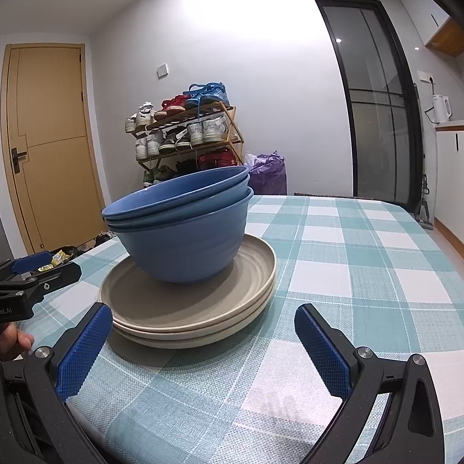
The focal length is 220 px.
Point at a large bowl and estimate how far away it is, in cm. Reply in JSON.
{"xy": [192, 249], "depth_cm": 19.3}
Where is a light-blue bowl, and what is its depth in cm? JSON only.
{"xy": [234, 194], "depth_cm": 18.6}
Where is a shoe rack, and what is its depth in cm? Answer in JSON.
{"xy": [208, 109], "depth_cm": 104.5}
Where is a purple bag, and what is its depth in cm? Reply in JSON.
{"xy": [268, 169], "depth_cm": 94.3}
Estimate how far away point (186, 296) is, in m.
0.23
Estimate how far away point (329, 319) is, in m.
0.18
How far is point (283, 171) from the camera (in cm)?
107.1
